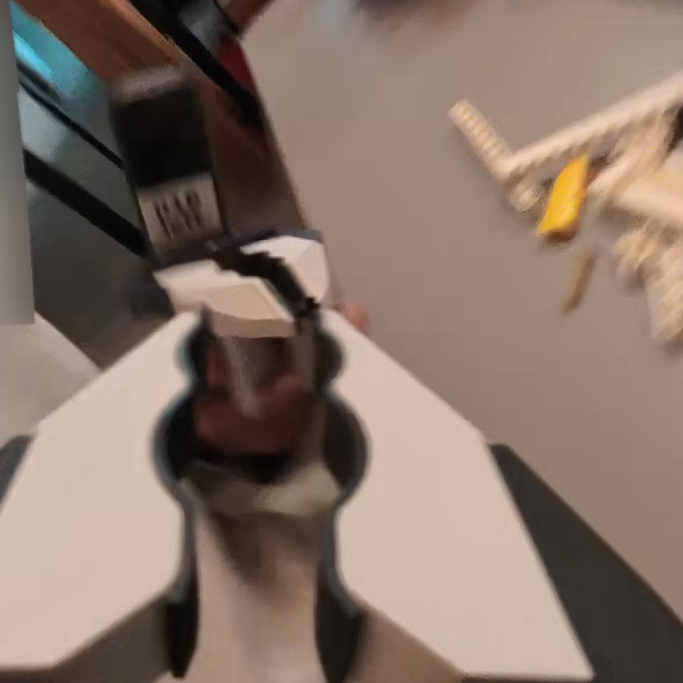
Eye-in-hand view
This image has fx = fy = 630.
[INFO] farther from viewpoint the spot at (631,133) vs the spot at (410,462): The spot at (631,133)
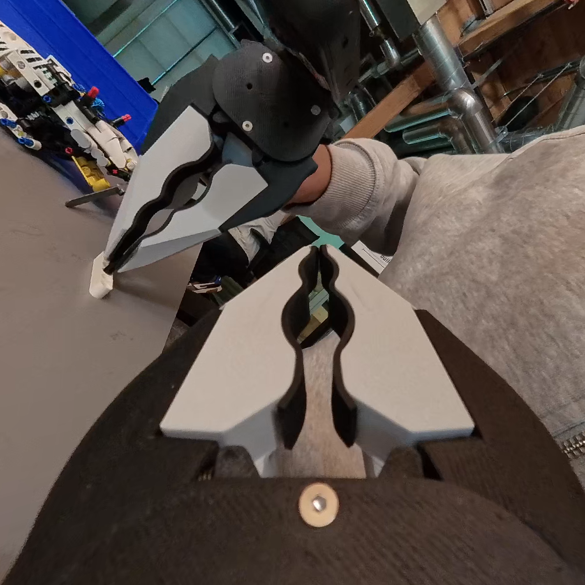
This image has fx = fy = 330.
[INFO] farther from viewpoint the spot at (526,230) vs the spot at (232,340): The spot at (526,230)
